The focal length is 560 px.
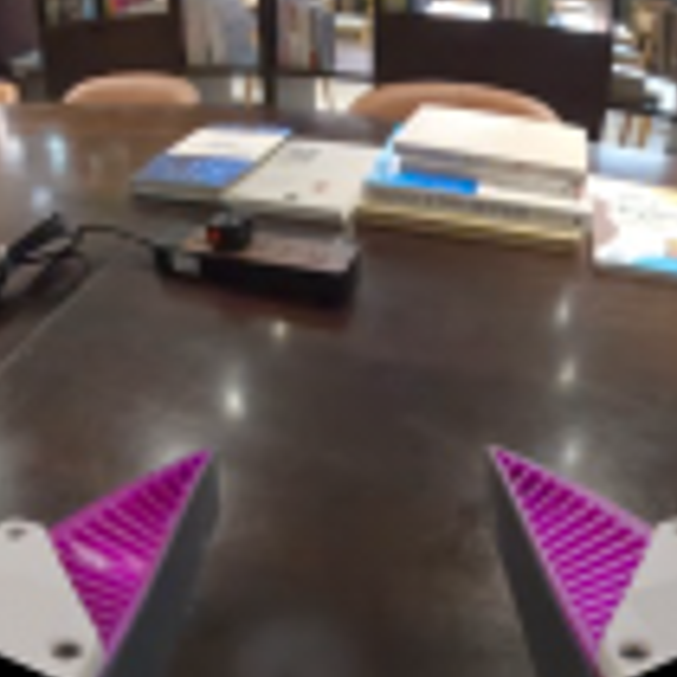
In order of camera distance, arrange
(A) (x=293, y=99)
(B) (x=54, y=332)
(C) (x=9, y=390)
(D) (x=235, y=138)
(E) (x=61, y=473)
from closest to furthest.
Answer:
(E) (x=61, y=473) < (C) (x=9, y=390) < (B) (x=54, y=332) < (D) (x=235, y=138) < (A) (x=293, y=99)

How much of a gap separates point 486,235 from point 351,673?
19.29 inches

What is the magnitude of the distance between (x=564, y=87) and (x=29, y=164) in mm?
1510

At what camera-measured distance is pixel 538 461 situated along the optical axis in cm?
38.2

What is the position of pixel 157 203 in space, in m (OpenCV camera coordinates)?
(-0.244, -0.176, 0.717)

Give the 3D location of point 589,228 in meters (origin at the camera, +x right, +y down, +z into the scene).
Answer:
(0.308, -0.125, 0.633)

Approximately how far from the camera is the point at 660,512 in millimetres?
334

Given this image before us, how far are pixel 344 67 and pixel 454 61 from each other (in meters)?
0.43

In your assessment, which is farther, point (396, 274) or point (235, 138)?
point (235, 138)

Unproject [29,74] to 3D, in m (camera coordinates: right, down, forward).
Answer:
(-1.522, -1.209, 2.211)

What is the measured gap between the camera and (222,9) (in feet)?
5.94

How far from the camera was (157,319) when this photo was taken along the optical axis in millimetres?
522

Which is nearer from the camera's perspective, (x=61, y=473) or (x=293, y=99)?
(x=61, y=473)

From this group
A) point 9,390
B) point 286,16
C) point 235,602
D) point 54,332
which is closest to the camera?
point 235,602

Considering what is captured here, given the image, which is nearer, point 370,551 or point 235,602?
point 235,602

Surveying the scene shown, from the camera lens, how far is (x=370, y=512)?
0.36 metres

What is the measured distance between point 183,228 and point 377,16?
130.4 centimetres

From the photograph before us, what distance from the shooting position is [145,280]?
574mm

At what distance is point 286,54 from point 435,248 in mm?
1522

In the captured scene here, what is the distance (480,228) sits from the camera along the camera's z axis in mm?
618

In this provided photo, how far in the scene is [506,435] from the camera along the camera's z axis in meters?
0.41

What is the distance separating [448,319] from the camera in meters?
0.52

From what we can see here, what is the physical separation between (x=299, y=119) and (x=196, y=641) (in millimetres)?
906
